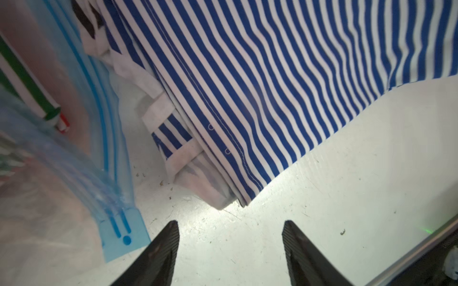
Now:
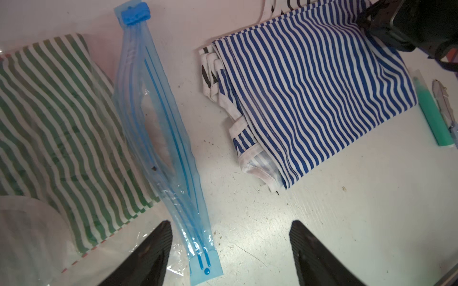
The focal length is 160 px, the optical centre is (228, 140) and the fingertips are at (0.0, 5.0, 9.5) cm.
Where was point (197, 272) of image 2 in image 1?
[113, 242]
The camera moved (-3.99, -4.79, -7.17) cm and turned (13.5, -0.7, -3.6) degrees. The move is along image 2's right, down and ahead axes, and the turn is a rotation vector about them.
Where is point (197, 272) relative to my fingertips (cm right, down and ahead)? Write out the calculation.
Match in image 1: (113, 242)
Lens distortion: small
With the camera's turn undone = (113, 242) rotated by (-13.5, 0.7, 3.6) degrees = (84, 294)
Parallax in x = 84 - 197 = -113 px
Pixels from centre = 84 - 228 = -144 px
Depth = (focal length · move right - pixels from centre · move ahead) / parallax = (160 · (-3.99) - (-144) · (-7.17)) / (-113) = (-638.4 - 1032.48) / (-113) = -1670.88 / (-113) = 14.8 cm
Right of the camera ≈ -2.9 cm
Down from the camera ≈ 11.4 cm
Offset = (right, down, depth) - fingertips = (-2.9, 11.4, 14.8) - (0.0, 5.0, 9.5) = (-2.9, 6.4, 5.3) cm
Would closing now pinch that exact spot? no
